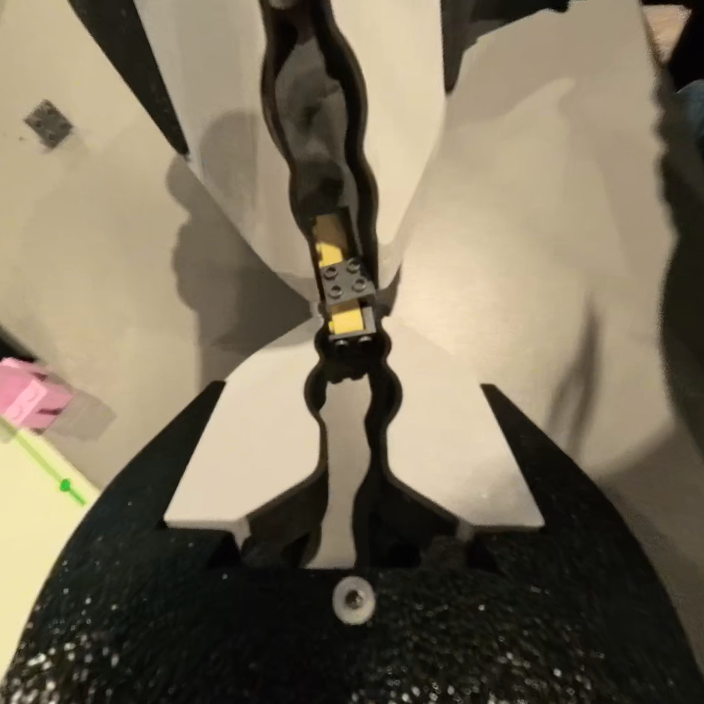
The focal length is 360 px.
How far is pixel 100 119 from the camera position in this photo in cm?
18.9

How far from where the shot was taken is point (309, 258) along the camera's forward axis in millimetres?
109

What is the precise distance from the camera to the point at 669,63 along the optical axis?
13.56 inches

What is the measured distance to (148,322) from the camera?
15.6cm

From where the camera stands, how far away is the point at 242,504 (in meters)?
0.066

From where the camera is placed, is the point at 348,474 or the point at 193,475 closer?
the point at 193,475

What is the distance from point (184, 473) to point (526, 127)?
19.8 centimetres

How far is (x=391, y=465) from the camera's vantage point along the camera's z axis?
0.242 feet

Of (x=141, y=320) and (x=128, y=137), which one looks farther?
(x=128, y=137)

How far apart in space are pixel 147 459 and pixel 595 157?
0.205m

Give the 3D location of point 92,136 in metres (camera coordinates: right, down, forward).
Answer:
(-0.134, -0.112, 0.186)

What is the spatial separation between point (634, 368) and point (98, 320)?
21.8 centimetres

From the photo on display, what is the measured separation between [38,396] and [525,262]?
0.198 metres

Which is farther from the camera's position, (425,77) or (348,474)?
(348,474)

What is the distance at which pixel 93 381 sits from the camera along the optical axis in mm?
150

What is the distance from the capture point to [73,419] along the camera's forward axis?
0.146 m

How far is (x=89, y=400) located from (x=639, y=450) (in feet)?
0.688

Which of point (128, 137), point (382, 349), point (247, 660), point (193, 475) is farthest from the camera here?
point (128, 137)

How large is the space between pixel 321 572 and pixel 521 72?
0.747 ft

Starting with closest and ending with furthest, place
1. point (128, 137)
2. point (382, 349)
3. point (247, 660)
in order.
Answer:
point (247, 660) → point (382, 349) → point (128, 137)

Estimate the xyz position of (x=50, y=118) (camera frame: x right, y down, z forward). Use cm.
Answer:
(-14.9, -11.5, 17.7)

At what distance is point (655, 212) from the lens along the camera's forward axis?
15.3cm

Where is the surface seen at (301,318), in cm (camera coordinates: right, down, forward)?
(-2.1, -1.4, 15.2)
